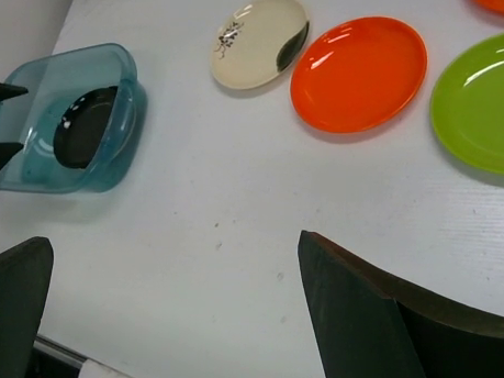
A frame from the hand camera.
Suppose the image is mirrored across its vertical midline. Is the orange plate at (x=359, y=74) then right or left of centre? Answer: left
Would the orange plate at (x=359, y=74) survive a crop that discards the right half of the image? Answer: no
